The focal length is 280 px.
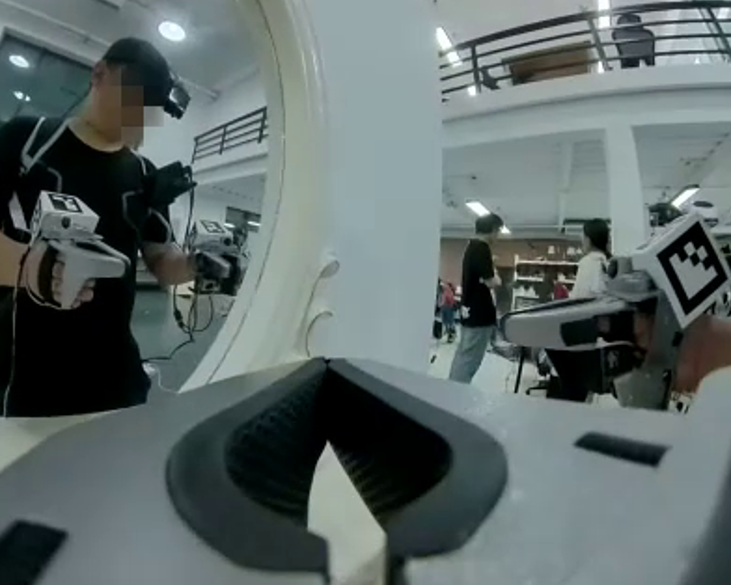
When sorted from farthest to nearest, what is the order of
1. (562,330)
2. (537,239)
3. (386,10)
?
(537,239) > (386,10) > (562,330)

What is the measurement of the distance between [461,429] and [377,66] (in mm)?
531

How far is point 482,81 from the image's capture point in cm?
230.5

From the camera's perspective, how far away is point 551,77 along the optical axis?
1964 mm

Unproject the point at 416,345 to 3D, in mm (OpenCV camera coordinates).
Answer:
(126, 132, 711)

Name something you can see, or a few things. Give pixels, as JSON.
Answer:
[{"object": "oval mirror", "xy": [36, 179]}]

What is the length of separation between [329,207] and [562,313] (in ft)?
0.83

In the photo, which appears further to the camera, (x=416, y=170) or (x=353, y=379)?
(x=416, y=170)

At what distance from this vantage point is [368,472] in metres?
0.10

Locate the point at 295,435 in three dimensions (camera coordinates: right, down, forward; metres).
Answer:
(-0.022, 0.050, 0.093)

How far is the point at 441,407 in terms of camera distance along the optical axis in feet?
0.26

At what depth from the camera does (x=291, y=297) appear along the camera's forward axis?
0.960 ft

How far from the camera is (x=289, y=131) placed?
0.880 feet

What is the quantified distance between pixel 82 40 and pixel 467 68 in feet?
19.92

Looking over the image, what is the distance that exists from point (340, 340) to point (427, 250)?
0.38 metres

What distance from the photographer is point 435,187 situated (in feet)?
2.35

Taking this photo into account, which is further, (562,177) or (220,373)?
(562,177)

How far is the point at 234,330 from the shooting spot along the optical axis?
28.0 centimetres
